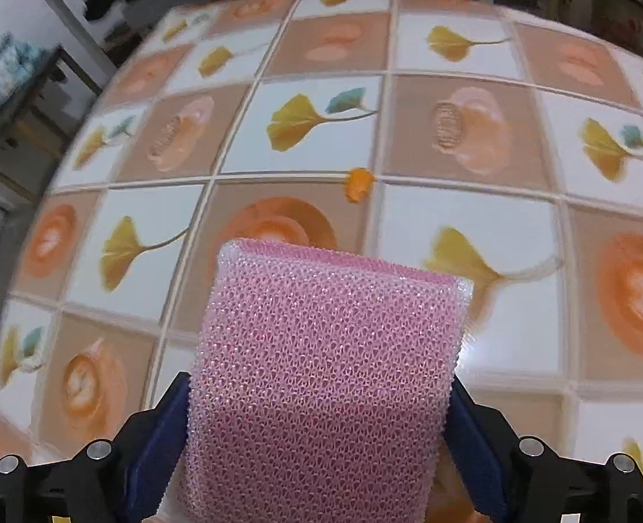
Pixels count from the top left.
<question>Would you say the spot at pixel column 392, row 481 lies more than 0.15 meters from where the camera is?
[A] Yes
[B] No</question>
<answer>[B] No</answer>
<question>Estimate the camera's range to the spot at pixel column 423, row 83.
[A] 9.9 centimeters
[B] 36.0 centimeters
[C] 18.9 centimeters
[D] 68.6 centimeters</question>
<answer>[C] 18.9 centimeters</answer>
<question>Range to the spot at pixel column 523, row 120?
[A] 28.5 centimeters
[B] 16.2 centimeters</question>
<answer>[B] 16.2 centimeters</answer>
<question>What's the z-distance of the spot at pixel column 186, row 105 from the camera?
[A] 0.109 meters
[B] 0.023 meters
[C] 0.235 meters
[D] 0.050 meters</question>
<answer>[C] 0.235 meters</answer>
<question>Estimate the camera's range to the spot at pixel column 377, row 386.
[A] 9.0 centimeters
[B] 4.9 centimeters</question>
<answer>[A] 9.0 centimeters</answer>
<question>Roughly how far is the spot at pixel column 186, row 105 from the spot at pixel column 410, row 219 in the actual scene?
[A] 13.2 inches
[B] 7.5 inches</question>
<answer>[B] 7.5 inches</answer>
